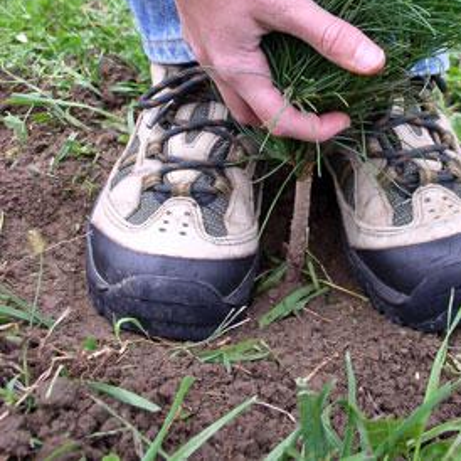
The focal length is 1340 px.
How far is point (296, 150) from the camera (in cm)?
81.6
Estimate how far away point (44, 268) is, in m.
0.888
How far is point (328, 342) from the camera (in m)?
0.826
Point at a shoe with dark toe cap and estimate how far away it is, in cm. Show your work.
Position in the image: (175, 214)
Opposite edges: (165, 335), (192, 66)
Span in pixels = sqrt((192 - 165)**2 + (335 - 66)**2) = 270 px
Actual span ~ 17.4 cm
Distance from the camera = focal length * actual span / span in pixels = 1340 * 17.4 / 270 = 86.4 cm
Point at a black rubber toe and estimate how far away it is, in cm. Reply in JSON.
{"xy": [446, 275], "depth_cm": 84.1}
